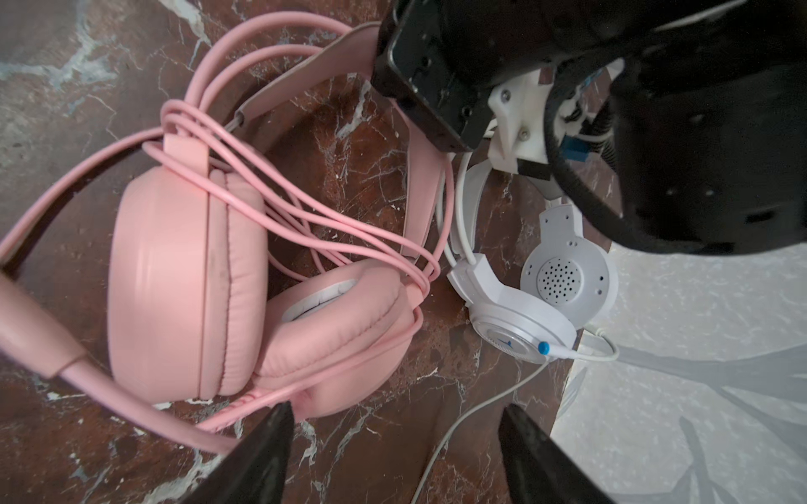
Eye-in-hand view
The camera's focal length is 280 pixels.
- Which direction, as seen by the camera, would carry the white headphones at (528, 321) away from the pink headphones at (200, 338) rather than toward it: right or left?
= right
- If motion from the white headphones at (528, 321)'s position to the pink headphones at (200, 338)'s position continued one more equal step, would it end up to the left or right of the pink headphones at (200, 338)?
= left
